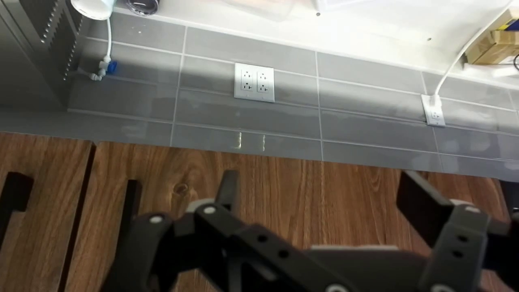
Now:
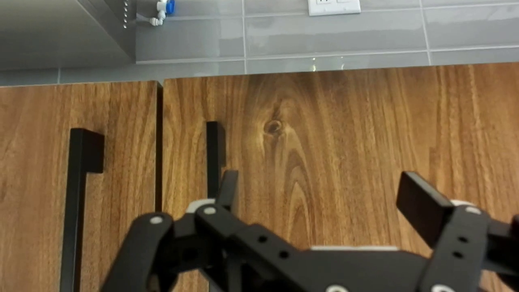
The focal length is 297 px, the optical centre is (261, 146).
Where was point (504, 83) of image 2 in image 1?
[341, 177]
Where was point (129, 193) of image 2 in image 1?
[46, 231]
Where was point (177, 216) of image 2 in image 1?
[87, 254]
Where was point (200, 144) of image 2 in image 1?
[119, 195]
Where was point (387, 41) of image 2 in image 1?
[290, 128]
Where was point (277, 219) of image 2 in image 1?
hidden
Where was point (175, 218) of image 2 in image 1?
[85, 256]
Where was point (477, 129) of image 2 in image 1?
[322, 205]
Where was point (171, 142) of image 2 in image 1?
[94, 191]
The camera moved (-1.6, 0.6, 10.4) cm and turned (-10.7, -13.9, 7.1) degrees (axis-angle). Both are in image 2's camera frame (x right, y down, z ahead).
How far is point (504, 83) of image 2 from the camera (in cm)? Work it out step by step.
In image 1: (341, 177)
Lens distortion: small
Corrected for the turn = (341, 177) rotated by (10.7, 13.9, -7.1) degrees = (426, 106)
Shift in x = 426 - 504 = -78 px
Pixels from centre = 426 - 261 = 165 px
Depth = (focal length × move right - pixels from centre × move ahead) / shift = (297 × (-1.6) - 165 × 10.4) / (-78) = (-475.2 - 1716) / (-78) = -2191.2 / (-78) = 28.1 cm
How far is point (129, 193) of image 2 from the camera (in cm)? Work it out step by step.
In image 1: (46, 231)
Lens distortion: small
Corrected for the turn = (46, 231) rotated by (10.7, 13.9, -7.1) degrees = (153, 184)
Shift in x = 153 - 129 = 24 px
Pixels from centre = 153 - 261 = -108 px
Depth = (focal length × move right - pixels from centre × move ahead) / shift = (297 × (-1.6) - (-108) × 10.4) / 24 = (-475.2 - (-1123.2)) / 24 = 648 / 24 = 27.0 cm
